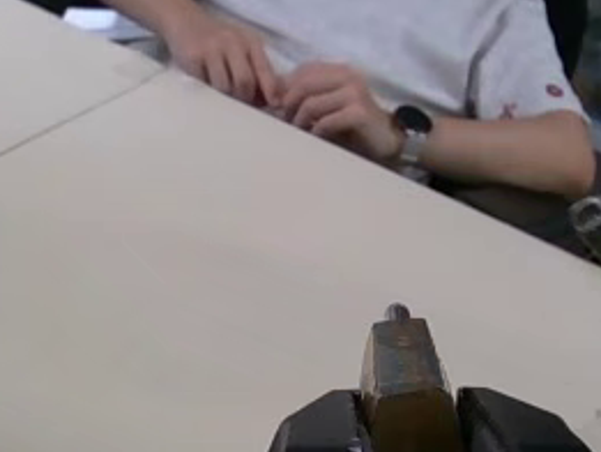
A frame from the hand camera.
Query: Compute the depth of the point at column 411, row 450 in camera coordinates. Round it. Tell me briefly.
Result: I'd say 4 inches.
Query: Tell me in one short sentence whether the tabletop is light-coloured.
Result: Yes, the tabletop is light-coloured.
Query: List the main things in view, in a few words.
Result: Table, seated person, wristwatch, gripper
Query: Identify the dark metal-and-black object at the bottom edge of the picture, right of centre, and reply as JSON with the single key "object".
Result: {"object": "robot gripper"}
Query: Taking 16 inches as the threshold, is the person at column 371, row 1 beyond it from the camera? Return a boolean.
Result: True
